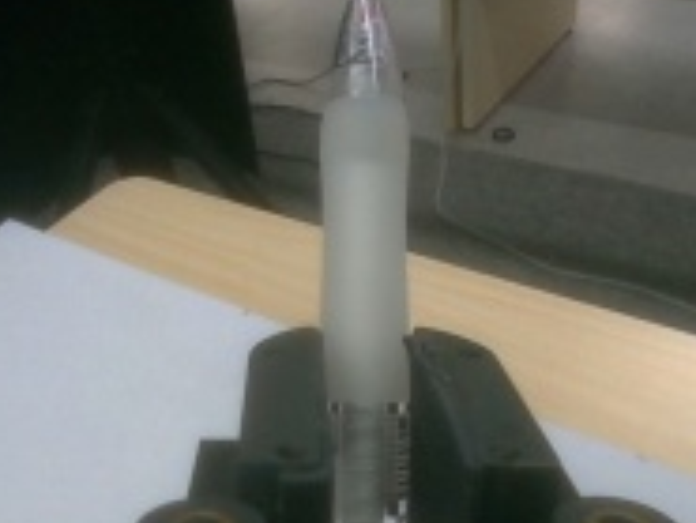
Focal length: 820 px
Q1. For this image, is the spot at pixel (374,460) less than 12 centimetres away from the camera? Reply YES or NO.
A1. YES

